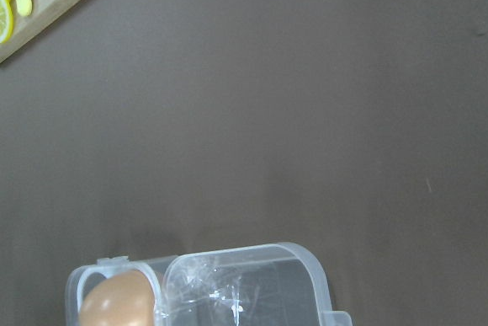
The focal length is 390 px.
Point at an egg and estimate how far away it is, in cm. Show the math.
Pixel: (116, 310)
Edges: (82, 304), (154, 304)
Span in pixels = 154 - 82 = 72 px
Physical span ≈ 4.3 cm
Distance = focal length · physical span / span in pixels = 390 · 4.3 / 72 = 23.3 cm
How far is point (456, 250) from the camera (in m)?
0.18
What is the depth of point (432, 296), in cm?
18.3
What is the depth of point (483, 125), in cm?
17.6
